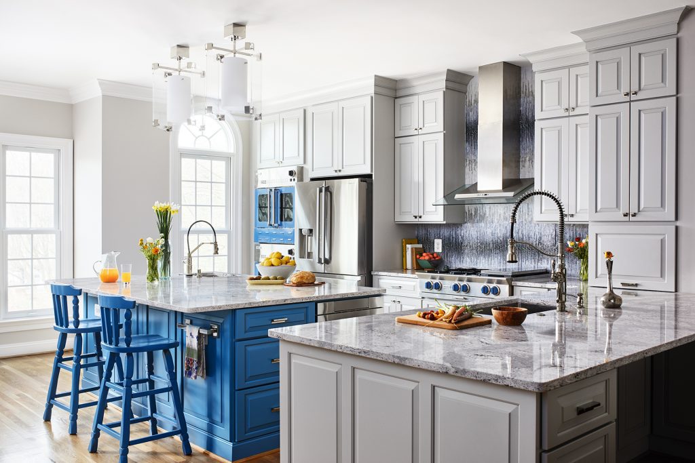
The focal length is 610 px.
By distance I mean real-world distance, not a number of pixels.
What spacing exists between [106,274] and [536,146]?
3.55 meters

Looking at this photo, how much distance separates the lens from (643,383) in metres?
3.19

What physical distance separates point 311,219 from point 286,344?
382 cm

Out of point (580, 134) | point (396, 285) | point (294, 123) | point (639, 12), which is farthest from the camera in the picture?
point (294, 123)

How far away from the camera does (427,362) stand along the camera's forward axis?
1900mm

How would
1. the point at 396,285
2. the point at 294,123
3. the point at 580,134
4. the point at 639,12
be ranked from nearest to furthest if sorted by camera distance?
1. the point at 639,12
2. the point at 580,134
3. the point at 396,285
4. the point at 294,123

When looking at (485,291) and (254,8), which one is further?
(485,291)

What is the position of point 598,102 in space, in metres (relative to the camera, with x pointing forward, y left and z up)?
(4.31, -1.79, 0.92)

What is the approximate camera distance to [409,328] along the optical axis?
253 centimetres

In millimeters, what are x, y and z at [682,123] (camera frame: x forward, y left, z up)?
(3949, -2182, 708)

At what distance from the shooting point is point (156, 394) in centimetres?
363

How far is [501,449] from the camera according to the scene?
1.75 meters

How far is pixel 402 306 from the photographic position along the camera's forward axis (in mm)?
5574

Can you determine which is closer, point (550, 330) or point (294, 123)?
point (550, 330)

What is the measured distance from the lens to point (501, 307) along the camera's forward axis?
2664 mm

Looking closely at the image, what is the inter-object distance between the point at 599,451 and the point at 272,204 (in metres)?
5.20

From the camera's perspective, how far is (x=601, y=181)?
4.31m

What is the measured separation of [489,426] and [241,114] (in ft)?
10.1

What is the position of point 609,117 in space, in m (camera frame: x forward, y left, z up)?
(4.27, -1.84, 0.80)

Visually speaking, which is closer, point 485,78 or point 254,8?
point 254,8

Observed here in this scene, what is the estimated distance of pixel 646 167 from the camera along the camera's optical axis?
4094 mm

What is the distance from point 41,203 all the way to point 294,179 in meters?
2.71

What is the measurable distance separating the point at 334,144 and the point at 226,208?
1817 mm
